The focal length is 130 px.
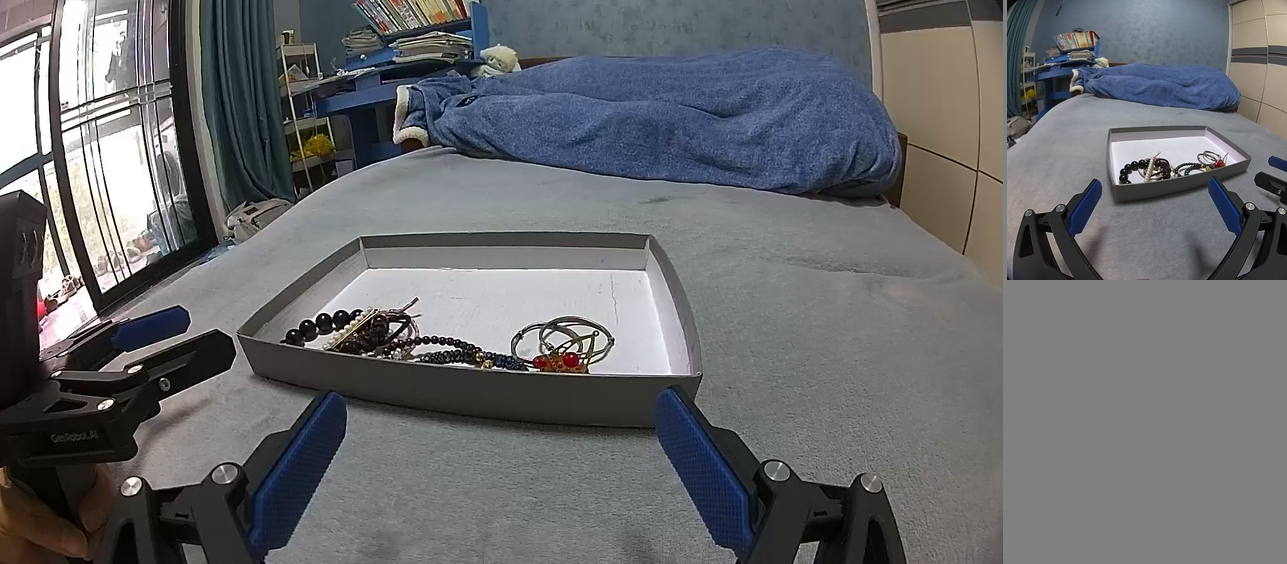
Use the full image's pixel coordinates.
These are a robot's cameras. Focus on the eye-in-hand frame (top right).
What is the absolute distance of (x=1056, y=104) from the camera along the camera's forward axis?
1.523 m

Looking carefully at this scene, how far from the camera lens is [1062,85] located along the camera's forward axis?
145.1cm

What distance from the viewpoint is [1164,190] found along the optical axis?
0.175 meters

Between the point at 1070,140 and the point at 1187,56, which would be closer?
the point at 1070,140

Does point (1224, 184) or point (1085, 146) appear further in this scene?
point (1085, 146)

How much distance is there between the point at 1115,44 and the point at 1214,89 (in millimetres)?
1358

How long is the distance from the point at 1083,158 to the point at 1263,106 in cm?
171.4

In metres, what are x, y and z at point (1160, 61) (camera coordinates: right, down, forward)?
(0.170, -1.051, 1.547)

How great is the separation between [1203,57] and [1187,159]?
6.285 ft

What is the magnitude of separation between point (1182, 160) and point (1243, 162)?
0.435 ft

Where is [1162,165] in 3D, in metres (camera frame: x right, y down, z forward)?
(0.027, 0.044, 0.226)

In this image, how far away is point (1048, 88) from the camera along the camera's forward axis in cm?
131.3

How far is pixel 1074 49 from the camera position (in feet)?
3.795

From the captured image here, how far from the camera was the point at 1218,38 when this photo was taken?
54.35 inches

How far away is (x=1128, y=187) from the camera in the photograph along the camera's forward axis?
0.510 feet

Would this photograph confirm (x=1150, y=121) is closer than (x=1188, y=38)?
Yes

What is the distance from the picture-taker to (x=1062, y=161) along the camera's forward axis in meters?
0.229
